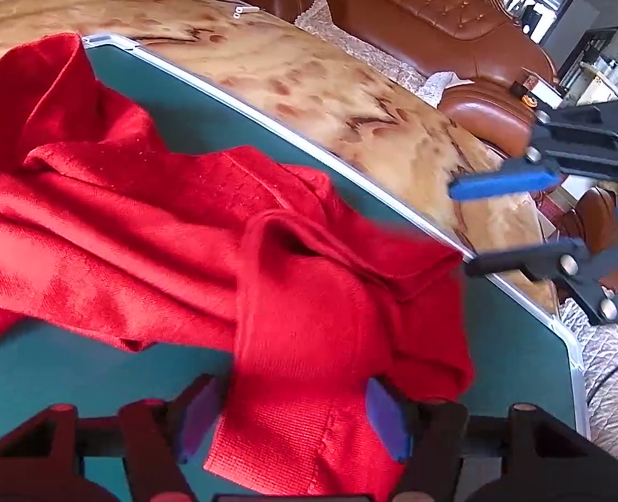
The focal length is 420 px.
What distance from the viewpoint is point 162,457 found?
68 mm

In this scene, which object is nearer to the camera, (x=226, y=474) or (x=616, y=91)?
(x=226, y=474)

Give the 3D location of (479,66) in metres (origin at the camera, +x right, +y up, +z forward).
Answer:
(0.755, 0.822, 1.607)

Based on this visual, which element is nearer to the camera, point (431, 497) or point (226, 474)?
point (431, 497)

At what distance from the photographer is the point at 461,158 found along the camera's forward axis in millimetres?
615

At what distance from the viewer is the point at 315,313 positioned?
15.0 centimetres

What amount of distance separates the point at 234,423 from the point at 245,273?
55mm

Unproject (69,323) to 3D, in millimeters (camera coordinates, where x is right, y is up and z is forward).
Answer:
(-90, -26, 137)

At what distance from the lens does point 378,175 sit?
41.5 cm

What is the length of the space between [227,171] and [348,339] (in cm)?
14.5

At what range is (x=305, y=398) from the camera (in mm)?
141

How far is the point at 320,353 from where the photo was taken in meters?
0.145

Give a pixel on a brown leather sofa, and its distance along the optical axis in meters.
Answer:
(432, 11), 1.644 meters

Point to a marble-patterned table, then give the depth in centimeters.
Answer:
[332,89], 54.8 centimeters

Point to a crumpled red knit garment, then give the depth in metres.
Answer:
(177, 239), 0.172 metres

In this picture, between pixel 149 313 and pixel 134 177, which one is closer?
pixel 149 313

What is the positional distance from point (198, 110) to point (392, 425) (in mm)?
292

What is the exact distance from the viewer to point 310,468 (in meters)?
0.133

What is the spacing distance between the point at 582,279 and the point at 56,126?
0.288 meters

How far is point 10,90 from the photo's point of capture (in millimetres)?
178
